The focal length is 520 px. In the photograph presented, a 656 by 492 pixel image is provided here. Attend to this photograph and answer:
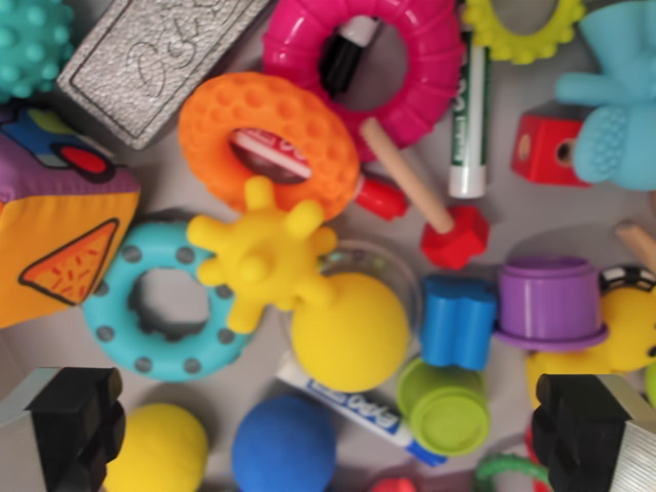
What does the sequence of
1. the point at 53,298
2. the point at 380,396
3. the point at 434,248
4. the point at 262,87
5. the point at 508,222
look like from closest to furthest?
1. the point at 262,87
2. the point at 53,298
3. the point at 434,248
4. the point at 508,222
5. the point at 380,396

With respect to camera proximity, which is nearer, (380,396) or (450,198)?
(450,198)

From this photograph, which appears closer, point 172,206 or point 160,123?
point 160,123

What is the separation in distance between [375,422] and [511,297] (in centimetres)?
10.9

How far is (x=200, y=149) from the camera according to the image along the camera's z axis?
25.3cm

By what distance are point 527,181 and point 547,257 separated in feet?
0.133

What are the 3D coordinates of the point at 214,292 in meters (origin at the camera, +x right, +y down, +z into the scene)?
(-0.067, 0.024, 0.288)

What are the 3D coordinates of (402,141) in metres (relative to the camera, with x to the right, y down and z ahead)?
(0.026, -0.048, 0.266)

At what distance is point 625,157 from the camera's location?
25.1 centimetres

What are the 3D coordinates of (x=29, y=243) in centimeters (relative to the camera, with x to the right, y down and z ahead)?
(-12.2, -0.1, 21.9)

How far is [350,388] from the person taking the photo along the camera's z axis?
0.268m

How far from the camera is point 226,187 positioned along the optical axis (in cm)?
27.0

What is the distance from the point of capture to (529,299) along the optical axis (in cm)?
27.5

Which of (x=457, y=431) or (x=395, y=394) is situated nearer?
(x=457, y=431)

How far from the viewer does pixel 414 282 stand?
0.303 m

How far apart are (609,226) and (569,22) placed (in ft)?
0.349

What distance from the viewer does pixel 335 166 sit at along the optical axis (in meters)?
0.241

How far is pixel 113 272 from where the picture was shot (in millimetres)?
283

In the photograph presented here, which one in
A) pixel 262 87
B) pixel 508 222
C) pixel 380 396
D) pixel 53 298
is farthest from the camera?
pixel 380 396

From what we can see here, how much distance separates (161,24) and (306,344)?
0.507 feet

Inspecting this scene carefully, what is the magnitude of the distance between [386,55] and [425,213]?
7.7 centimetres

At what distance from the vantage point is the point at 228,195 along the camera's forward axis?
274 mm

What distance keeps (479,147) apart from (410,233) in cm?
5.8
